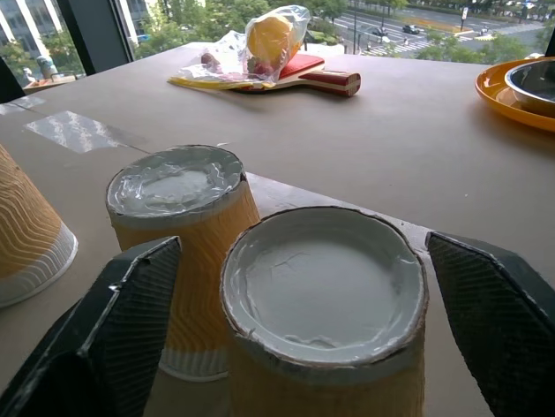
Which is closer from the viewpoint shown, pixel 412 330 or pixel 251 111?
pixel 412 330

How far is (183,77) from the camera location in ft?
1.738

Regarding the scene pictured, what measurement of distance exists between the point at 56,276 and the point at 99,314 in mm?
186

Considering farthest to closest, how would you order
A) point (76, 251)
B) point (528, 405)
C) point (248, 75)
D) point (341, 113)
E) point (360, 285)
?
point (248, 75) → point (341, 113) → point (76, 251) → point (360, 285) → point (528, 405)

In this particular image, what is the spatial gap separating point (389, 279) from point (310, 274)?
0.020m

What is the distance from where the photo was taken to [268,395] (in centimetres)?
8.0

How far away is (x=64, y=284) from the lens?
8.24 inches

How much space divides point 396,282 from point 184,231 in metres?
0.071

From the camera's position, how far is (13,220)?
18.8 cm

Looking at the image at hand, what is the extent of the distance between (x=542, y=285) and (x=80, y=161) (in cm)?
37.7

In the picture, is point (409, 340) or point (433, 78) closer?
point (409, 340)

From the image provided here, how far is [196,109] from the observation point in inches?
17.02

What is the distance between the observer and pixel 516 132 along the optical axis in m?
0.310

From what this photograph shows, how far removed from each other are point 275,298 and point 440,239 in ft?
0.156

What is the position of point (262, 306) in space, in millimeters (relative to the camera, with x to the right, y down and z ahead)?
(-4, 24, 86)

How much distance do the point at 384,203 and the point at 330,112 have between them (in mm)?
178

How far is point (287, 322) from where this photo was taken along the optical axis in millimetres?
81

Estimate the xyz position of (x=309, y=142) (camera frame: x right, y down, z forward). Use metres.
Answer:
(0.029, -0.060, 0.325)

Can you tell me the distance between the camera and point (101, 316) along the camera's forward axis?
61mm

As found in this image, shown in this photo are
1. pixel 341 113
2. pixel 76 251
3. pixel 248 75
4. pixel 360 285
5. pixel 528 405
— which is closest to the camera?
pixel 528 405

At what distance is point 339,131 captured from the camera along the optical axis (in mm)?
343

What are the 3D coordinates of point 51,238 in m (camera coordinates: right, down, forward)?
(-0.137, 0.018, 0.210)

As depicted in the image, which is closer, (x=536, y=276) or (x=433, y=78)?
(x=536, y=276)
